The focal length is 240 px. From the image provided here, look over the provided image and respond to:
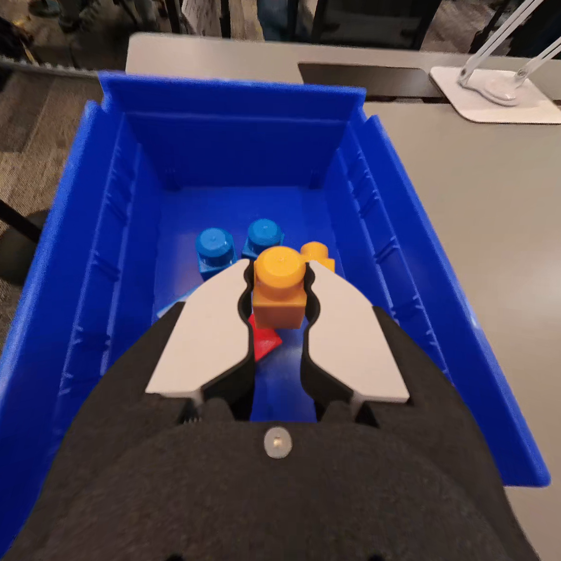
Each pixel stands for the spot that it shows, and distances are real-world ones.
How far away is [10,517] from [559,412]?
376 mm

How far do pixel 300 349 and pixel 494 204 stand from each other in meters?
0.34

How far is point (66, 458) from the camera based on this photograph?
49 millimetres

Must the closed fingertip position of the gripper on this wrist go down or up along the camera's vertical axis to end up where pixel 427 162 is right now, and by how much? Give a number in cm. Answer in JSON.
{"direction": "up", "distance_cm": 16.2}

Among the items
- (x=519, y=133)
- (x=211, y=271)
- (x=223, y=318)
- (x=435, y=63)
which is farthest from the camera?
(x=435, y=63)

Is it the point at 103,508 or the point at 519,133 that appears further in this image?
the point at 519,133

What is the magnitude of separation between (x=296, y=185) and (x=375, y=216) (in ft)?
0.41

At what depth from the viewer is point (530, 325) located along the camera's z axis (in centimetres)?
24.7

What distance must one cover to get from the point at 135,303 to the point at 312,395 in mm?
161

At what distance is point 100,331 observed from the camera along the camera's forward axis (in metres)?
0.14

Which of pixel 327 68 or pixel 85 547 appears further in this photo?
pixel 327 68

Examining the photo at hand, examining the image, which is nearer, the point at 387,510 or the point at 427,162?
the point at 387,510

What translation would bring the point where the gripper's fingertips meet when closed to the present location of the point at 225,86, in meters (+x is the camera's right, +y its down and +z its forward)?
(-0.043, -0.146, 0.045)

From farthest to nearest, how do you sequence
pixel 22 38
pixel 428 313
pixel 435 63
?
pixel 22 38
pixel 435 63
pixel 428 313

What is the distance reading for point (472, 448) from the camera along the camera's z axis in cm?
5.3

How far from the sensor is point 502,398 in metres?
0.11

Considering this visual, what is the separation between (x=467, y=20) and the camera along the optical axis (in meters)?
2.61

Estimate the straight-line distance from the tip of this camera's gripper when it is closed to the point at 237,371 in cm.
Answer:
8.4

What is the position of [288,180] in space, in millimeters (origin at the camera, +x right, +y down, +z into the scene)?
(10, -117, 276)

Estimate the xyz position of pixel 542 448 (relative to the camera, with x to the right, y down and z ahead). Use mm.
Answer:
(221, 142, 199)

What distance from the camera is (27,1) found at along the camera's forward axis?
5.859 ft

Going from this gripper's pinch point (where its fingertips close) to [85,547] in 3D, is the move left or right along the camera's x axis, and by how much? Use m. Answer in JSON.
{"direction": "left", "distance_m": 0.030}

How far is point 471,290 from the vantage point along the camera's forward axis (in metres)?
0.26

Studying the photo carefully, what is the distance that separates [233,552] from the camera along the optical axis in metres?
0.04

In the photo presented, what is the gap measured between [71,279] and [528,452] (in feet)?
0.76

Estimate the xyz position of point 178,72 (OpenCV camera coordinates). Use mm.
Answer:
(-157, -321, 362)

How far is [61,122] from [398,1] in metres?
1.72
